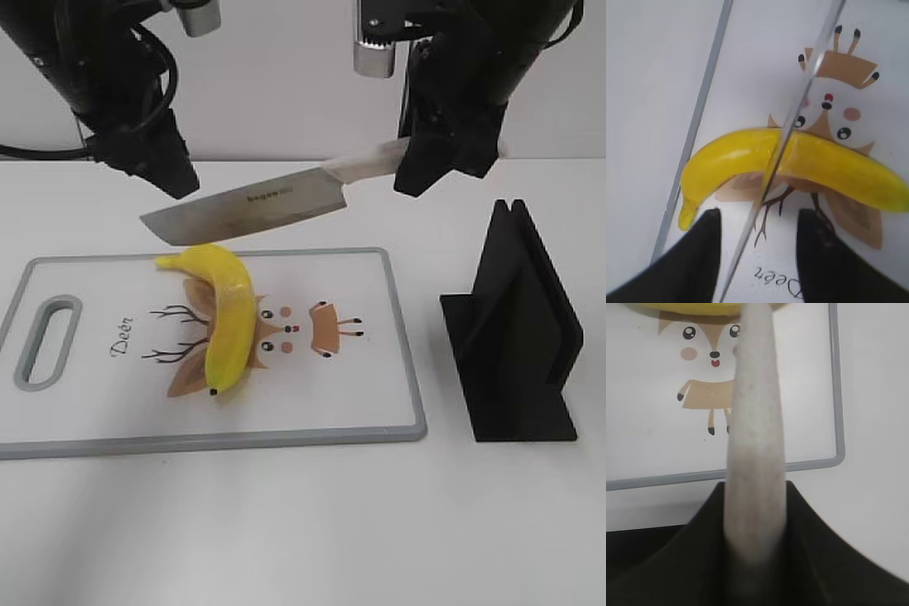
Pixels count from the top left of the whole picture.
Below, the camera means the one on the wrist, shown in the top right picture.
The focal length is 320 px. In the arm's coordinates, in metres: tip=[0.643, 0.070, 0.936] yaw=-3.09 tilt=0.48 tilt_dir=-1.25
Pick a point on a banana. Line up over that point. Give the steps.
Banana: pixel (830, 161)
Where the gripper would land: (780, 205)
Gap right in the picture ≈ 0.038 m
Gap up in the picture ≈ 0.036 m
Picture right, in the arm's axes = (cos(yaw), sin(yaw)) = (cos(-3.09), sin(-3.09)) = (-0.999, -0.052)
Picture up, in the arm's axes = (-sin(yaw), cos(yaw)) = (0.052, -0.999)
Move = gap right × picture right + gap up × picture up = 0.038 × (-0.999, -0.052) + 0.036 × (0.052, -0.999) = (-0.036, -0.038) m
Goal = tip + move = (0.643, 0.070) + (-0.036, -0.038) = (0.607, 0.032) m
Length of the move = √((-0.036)² + (-0.038)²) = 0.052 m
Lined up before the move (within 0.02 m)? 0.052 ≥ 0.02, so no
